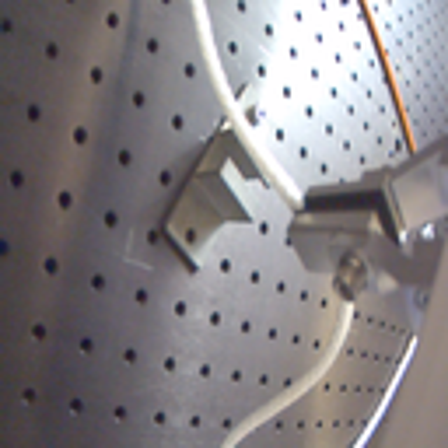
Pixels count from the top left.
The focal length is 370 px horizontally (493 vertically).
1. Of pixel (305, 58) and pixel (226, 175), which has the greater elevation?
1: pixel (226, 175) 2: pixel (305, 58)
1
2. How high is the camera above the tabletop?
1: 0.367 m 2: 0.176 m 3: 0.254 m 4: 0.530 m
2
